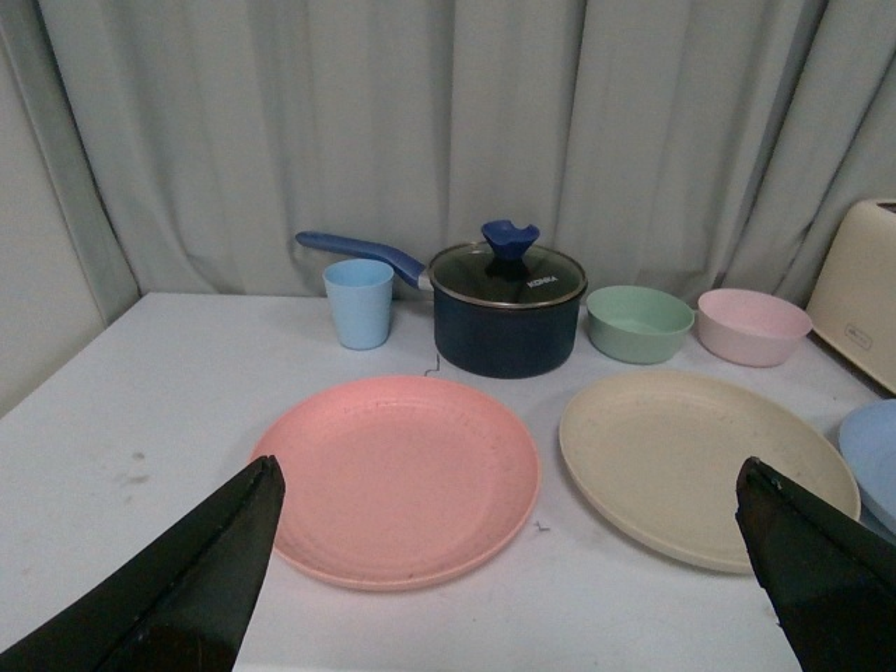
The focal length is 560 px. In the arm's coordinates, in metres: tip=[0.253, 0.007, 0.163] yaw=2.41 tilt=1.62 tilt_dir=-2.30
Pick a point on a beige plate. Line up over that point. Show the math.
Beige plate: pixel (700, 464)
Where the gripper would land: below the picture
Gap right in the picture ≈ 0.213 m
Gap up in the picture ≈ 0.288 m
Picture right, in the arm's axes = (cos(yaw), sin(yaw)) = (cos(2.41), sin(2.41)) = (-0.744, 0.668)
Picture up, in the arm's axes = (-sin(yaw), cos(yaw)) = (-0.668, -0.744)
Move = gap right × picture right + gap up × picture up = 0.213 × (-0.744, 0.668) + 0.288 × (-0.668, -0.744) = (-0.351, -0.072) m
New position = tip + move = (0.253, 0.007) + (-0.351, -0.072) = (-0.098, -0.065) m
Length of the move = √((-0.351)² + (-0.072)²) = 0.358 m
Lined up already (within 0.02 m)? 0.358 ≥ 0.02, so no
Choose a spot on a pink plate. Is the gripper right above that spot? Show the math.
Pink plate: pixel (399, 478)
Where the gripper would land: below the picture
Gap right in the picture ≈ -0.038 m
Gap up in the picture ≈ 0.272 m
Picture right, in the arm's axes = (cos(yaw), sin(yaw)) = (cos(2.41), sin(2.41)) = (-0.744, 0.668)
Picture up, in the arm's axes = (-sin(yaw), cos(yaw)) = (-0.668, -0.744)
Move = gap right × picture right + gap up × picture up = -0.038 × (-0.744, 0.668) + 0.272 × (-0.668, -0.744) = (-0.153, -0.228) m
New position = tip + move = (0.253, 0.007) + (-0.153, -0.228) = (0.100, -0.221) m
Length of the move = √((-0.153)² + (-0.228)²) = 0.275 m
Lined up (within 0.02 m)? 0.275 ≥ 0.02, so no
